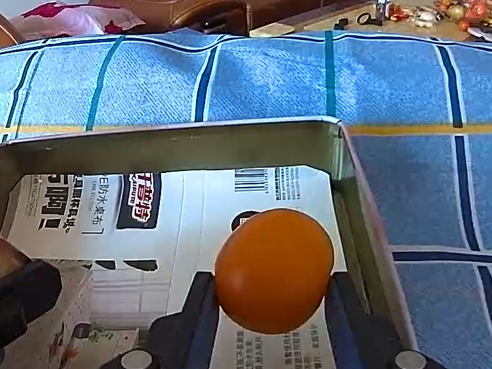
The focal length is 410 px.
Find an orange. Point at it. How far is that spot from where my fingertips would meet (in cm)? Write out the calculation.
Where the fingertips would meet: at (271, 290), depth ≈ 12.9 cm
Orange: at (273, 270), depth ≈ 10.8 cm
Ahead = object depth - fingertip depth = 10.8 - 12.9 = -2.1 cm
Right of the fingertips ≈ 0.0 cm
Down from the fingertips ≈ -1.2 cm
Distance = √(ahead² + right² + down²) = √((-2.1)² + 0.0² + (-1.2)²) = 2.4 cm
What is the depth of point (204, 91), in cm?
24.4
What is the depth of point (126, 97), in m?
0.25
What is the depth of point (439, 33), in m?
1.43
